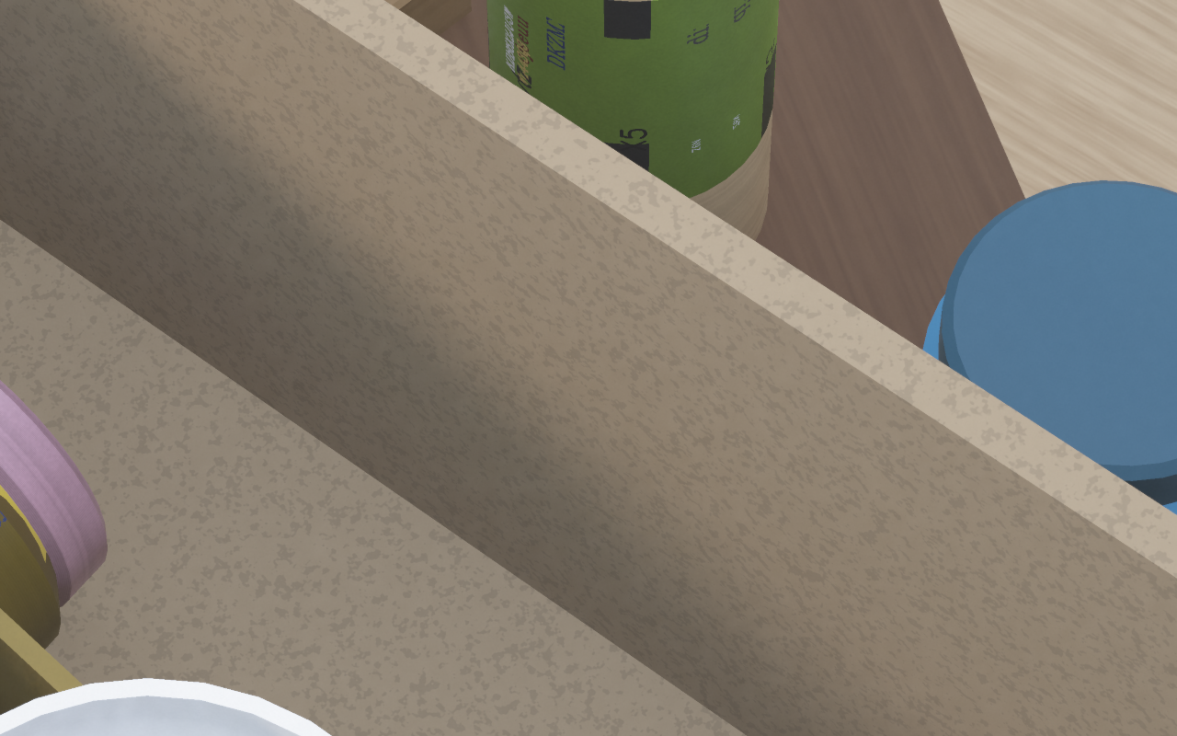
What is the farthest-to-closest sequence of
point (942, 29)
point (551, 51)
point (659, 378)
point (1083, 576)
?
point (942, 29) > point (551, 51) > point (659, 378) > point (1083, 576)

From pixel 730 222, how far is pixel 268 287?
0.353 ft

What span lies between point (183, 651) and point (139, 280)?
0.270 ft

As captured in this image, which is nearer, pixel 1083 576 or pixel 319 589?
pixel 1083 576

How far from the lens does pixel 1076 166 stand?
6.871 ft

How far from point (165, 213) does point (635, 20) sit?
4.33 inches

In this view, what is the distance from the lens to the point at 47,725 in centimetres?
81.3

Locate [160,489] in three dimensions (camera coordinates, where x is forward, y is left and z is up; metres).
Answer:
(0.990, 0.090, -0.026)

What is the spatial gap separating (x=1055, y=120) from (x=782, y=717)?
1191 mm

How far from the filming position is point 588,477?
0.918m

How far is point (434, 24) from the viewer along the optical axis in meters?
1.045

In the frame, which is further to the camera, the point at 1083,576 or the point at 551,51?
the point at 551,51

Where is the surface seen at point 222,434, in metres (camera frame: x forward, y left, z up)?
(0.997, 0.078, -0.014)

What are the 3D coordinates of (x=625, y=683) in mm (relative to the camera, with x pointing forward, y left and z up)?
(966, -8, -65)

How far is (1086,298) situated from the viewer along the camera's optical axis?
34.06 inches

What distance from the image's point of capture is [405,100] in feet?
2.790

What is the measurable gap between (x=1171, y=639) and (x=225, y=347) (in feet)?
0.857

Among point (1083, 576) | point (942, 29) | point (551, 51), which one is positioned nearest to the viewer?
point (1083, 576)

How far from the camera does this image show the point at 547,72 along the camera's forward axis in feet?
3.108

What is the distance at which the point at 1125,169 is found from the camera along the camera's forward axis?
209.3 cm

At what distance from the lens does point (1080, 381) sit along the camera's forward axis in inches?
33.71

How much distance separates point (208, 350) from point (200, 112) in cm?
9.8

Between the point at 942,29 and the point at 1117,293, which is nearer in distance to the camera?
the point at 1117,293
